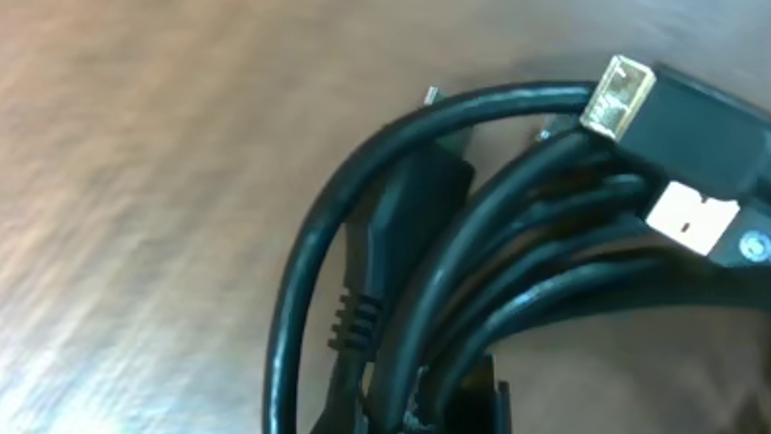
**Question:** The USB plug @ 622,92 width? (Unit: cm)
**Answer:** 1.5 cm

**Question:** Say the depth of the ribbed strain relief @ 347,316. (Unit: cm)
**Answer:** 10.6 cm

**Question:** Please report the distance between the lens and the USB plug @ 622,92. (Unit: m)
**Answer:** 0.101 m

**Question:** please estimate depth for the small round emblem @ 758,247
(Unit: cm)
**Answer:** 10.1 cm

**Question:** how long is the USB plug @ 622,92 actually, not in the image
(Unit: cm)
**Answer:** 2.8 cm

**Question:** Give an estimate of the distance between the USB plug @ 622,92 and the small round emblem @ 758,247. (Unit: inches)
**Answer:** 1.3 in

